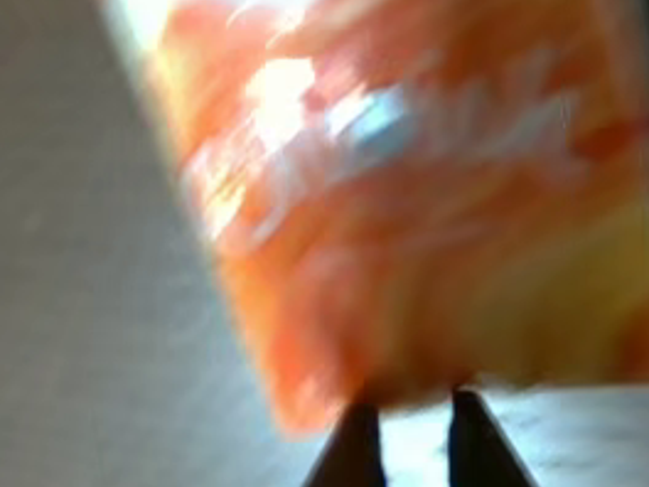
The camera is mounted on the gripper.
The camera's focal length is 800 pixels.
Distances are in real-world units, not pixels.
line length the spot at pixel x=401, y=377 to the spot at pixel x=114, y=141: 5.8 centimeters
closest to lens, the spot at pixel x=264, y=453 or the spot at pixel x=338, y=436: the spot at pixel x=338, y=436
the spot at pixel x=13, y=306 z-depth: 13.5 centimeters
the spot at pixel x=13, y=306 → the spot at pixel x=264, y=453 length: 4.7 centimeters
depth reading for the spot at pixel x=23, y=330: 13.7 centimeters
